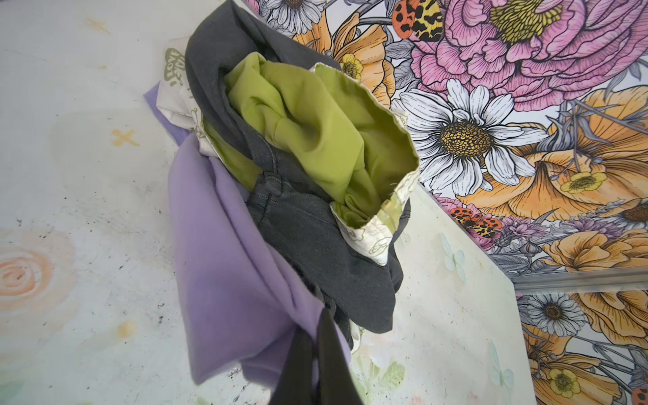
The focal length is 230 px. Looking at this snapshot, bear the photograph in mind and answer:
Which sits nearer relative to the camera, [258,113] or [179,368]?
[258,113]

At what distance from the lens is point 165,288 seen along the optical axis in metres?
0.214

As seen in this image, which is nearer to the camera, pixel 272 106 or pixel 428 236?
pixel 272 106

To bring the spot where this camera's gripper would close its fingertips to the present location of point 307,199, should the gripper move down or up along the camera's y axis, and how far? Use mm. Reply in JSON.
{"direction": "up", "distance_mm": 48}

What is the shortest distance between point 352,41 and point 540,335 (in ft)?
3.009

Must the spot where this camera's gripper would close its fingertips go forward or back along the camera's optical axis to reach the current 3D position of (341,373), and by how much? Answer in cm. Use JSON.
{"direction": "back", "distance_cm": 3.1}

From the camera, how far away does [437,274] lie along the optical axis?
1.593 feet

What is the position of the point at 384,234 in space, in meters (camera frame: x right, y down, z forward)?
(0.050, 0.027, 0.166)

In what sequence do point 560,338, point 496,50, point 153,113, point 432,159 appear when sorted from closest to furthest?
point 153,113 → point 496,50 → point 432,159 → point 560,338

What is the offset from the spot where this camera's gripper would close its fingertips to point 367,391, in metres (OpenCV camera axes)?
(0.068, 0.189, 0.203)

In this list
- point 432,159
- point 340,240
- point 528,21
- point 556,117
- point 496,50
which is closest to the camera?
point 340,240

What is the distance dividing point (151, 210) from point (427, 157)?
1.847 ft

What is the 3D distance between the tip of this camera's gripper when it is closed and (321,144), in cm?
11.1

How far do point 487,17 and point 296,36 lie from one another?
336 mm

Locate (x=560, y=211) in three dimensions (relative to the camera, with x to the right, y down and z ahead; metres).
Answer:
(0.586, 0.038, 0.544)

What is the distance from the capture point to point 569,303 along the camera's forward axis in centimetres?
65.6

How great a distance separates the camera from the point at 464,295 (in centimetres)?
52.3

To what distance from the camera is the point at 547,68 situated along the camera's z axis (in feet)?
1.237

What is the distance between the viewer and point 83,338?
0.175 m

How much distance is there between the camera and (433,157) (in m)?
0.557

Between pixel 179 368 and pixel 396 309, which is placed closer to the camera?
pixel 179 368

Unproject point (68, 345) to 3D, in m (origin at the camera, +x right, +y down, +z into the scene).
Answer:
(-0.185, 0.105, 0.169)

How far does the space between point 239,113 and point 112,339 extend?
0.649 feet

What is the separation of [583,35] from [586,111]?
0.128 metres

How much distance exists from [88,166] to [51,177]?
25 millimetres

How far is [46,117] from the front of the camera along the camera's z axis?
206mm

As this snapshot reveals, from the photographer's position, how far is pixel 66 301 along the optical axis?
17.6 cm
